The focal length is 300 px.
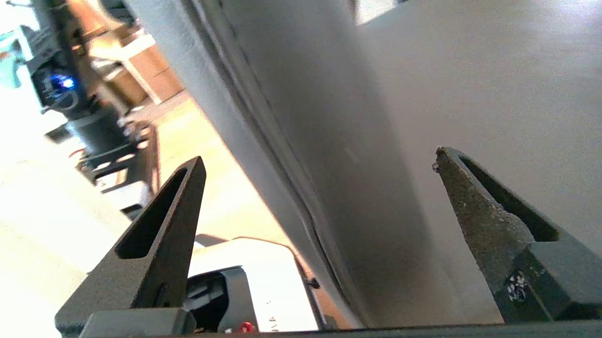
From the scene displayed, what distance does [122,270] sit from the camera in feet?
0.220

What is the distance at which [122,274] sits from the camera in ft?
0.217

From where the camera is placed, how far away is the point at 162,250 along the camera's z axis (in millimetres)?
74
